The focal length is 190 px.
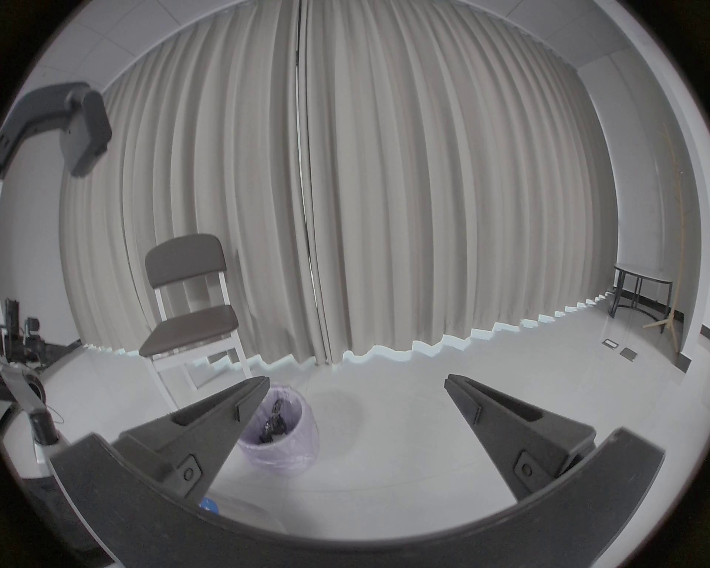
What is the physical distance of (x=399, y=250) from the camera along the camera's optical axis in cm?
91.2

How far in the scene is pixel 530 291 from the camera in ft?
3.368

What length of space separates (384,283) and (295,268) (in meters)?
0.477

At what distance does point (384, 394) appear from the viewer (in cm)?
78.9

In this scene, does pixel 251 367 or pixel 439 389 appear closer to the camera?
pixel 439 389

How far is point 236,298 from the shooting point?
100.5cm

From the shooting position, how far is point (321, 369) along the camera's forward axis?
1.008m

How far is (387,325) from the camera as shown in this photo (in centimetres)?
106.2

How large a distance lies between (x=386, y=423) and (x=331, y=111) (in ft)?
4.757

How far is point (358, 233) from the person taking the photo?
91.9 cm

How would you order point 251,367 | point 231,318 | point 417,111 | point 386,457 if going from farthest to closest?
1. point 251,367
2. point 417,111
3. point 231,318
4. point 386,457

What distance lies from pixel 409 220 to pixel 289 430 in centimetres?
100.4

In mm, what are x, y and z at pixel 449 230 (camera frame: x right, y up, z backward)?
(502, 279, -929)

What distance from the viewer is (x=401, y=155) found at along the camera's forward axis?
31.21 inches

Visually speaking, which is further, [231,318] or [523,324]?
[523,324]

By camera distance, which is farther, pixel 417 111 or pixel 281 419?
pixel 417 111

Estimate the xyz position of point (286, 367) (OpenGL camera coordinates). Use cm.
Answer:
(-40.2, -49.3, -103.6)

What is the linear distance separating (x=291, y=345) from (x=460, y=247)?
1082 millimetres

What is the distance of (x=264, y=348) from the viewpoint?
1.006m

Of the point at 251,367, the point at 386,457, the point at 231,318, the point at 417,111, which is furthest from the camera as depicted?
the point at 251,367

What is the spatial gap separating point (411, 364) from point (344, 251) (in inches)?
27.61

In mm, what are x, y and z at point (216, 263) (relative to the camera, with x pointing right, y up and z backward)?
(-683, 101, -821)

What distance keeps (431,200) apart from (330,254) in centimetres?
56.5
